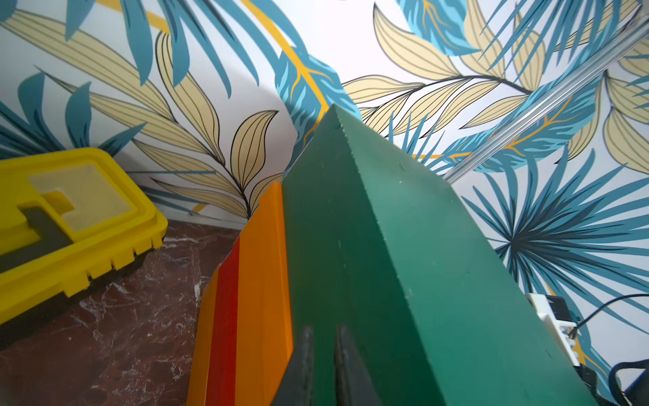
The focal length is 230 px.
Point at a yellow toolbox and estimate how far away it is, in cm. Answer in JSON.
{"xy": [79, 219], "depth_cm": 29.5}
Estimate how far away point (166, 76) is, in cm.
36.7
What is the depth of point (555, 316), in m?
0.30
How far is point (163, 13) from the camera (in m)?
0.31
